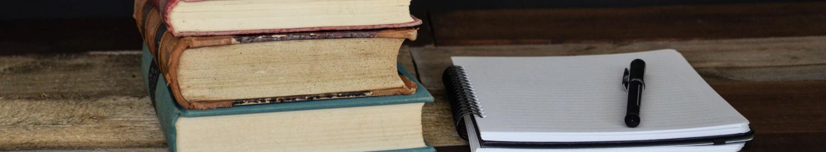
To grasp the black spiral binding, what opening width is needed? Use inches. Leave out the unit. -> 0.6
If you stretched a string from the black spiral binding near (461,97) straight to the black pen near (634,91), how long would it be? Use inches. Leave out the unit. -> 4.0
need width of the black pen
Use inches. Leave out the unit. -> 0.4
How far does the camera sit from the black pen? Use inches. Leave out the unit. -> 30.5
